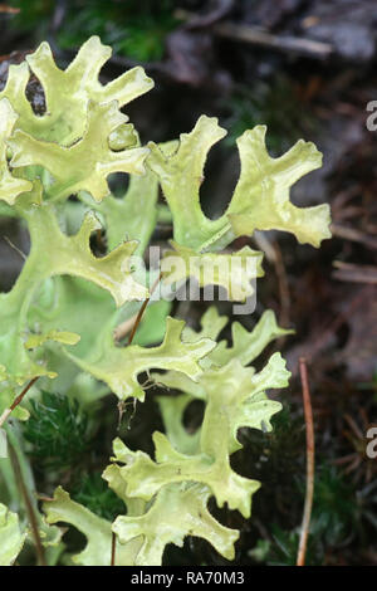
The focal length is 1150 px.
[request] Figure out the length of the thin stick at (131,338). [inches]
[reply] 2 inches
